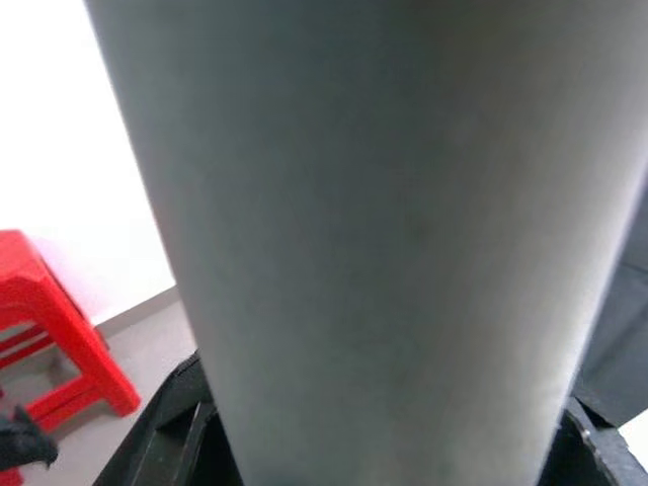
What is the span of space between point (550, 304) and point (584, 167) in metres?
0.016

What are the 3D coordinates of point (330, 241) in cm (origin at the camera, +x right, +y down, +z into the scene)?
(0.0, 0.0, 4.4)

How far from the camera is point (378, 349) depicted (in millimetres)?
49

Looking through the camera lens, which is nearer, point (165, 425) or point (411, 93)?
point (411, 93)

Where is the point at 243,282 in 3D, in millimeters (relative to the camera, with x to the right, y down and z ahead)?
(-10, 5, 49)

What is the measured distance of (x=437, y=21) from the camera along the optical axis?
3.5cm

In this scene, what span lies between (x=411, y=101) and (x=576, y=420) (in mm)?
58

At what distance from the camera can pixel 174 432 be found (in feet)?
0.210

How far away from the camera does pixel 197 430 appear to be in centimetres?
6.3

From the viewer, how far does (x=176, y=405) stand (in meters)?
0.067

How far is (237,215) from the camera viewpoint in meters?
0.045

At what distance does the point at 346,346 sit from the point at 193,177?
26 millimetres

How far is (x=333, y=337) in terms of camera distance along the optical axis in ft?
0.160

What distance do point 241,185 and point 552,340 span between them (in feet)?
0.139

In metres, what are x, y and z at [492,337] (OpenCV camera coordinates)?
(0.020, 0.012, 0.049)

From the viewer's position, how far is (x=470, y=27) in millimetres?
36

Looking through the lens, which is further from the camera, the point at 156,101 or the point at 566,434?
the point at 566,434

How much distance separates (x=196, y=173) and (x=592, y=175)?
0.042 meters

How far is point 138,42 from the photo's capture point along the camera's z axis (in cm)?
4.1

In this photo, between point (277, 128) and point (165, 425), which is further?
point (165, 425)
